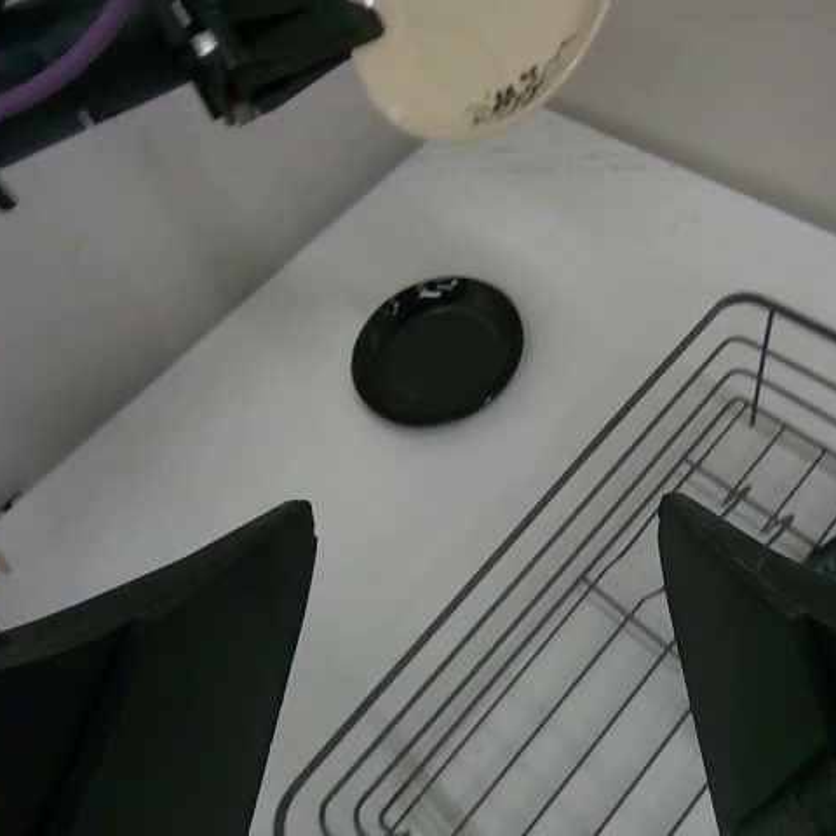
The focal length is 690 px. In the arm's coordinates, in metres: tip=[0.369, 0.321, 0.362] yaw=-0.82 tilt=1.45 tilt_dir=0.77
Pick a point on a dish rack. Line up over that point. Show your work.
Dish rack: pixel (532, 714)
Going straight down, the gripper lands at: (610, 740)
Gap right in the picture: about -0.049 m
Gap up in the picture: about 0.017 m
Picture right, in the arm's axes = (cos(yaw), sin(yaw)) = (cos(-0.82), sin(-0.82)) = (0.682, -0.731)
Picture up, in the arm's axes = (-sin(yaw), cos(yaw)) = (0.731, 0.682)
Move = gap right * picture right + gap up * picture up = -0.049 * (0.682, -0.731) + 0.017 * (0.731, 0.682) = (-0.021, 0.047) m
New position = tip + move = (0.369, 0.321) + (-0.021, 0.047) = (0.348, 0.368) m
Length of the move = sqrt((-0.021)^2 + 0.047^2) = 0.051 m
Lined up before moving (within 0.02 m)? 0.051 >= 0.02, so no
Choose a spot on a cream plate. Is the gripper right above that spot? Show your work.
Cream plate: pixel (458, 68)
Going straight down, the gripper lands at: (610, 740)
Gap right in the picture: about -0.029 m
Gap up in the picture: about 0.269 m
Picture right, in the arm's axes = (cos(yaw), sin(yaw)) = (cos(-0.82), sin(-0.82)) = (0.682, -0.731)
Picture up, in the arm's axes = (-sin(yaw), cos(yaw)) = (0.731, 0.682)
Move = gap right * picture right + gap up * picture up = -0.029 * (0.682, -0.731) + 0.269 * (0.731, 0.682) = (0.177, 0.205) m
New position = tip + move = (0.369, 0.321) + (0.177, 0.205) = (0.546, 0.526) m
Length of the move = sqrt(0.177^2 + 0.205^2) = 0.271 m
Lined up (within 0.02 m)? 0.271 >= 0.02, so no
